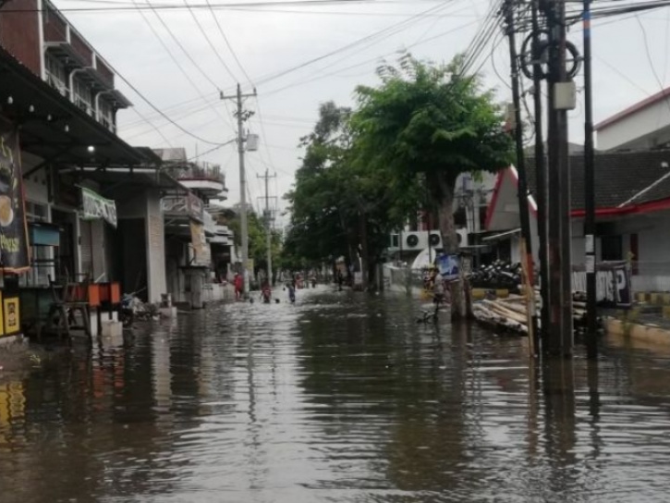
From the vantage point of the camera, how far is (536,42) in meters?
12.8

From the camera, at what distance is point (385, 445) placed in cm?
677

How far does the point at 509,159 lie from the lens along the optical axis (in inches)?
788

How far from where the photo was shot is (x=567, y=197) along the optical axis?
12147mm

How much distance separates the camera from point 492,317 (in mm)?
18079

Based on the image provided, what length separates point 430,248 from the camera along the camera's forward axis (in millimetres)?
39564

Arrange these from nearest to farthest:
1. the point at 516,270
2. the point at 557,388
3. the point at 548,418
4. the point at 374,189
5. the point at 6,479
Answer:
the point at 6,479
the point at 548,418
the point at 557,388
the point at 516,270
the point at 374,189

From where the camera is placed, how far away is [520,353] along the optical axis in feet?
43.8

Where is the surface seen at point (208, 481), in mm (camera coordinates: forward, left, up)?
(5708, 943, -1711)

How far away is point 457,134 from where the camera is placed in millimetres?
18605

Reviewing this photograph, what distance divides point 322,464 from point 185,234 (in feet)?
102

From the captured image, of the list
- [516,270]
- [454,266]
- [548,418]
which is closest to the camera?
[548,418]

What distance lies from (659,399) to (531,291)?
14.4 feet

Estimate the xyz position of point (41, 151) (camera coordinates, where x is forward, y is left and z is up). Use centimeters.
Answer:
(1847, 716, 245)

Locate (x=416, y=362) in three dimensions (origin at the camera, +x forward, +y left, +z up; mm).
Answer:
(12352, -1287, -1770)

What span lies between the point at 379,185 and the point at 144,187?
2480cm

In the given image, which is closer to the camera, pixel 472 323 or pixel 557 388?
pixel 557 388

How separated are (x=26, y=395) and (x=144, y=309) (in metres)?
16.3

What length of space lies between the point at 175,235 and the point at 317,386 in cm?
2738

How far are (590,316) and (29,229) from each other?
10.6 metres

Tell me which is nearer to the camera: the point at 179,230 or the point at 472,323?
the point at 472,323

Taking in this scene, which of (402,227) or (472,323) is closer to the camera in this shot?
(472,323)

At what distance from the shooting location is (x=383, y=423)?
25.3 ft
